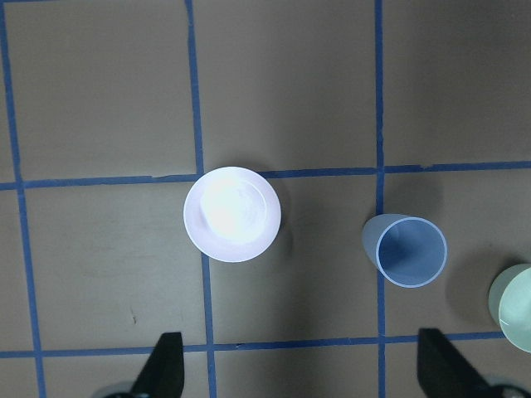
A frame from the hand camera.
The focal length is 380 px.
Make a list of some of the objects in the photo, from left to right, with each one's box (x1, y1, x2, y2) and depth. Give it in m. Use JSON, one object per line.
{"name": "white plate", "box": [183, 167, 281, 262], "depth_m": 0.518}
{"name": "blue cup", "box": [363, 214, 447, 288], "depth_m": 0.494}
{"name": "light green cup", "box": [489, 264, 531, 352], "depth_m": 0.534}

